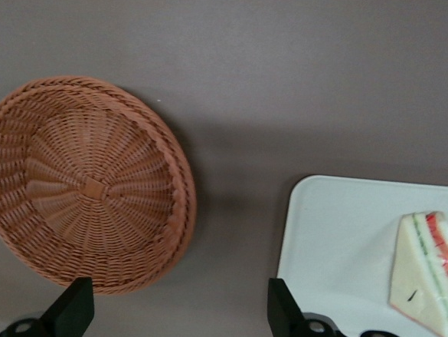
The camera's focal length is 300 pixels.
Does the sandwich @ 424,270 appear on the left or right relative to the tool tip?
right

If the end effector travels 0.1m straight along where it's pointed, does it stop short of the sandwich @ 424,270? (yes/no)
yes

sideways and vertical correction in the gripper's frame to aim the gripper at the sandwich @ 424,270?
0.285m to the right / 0.085m down

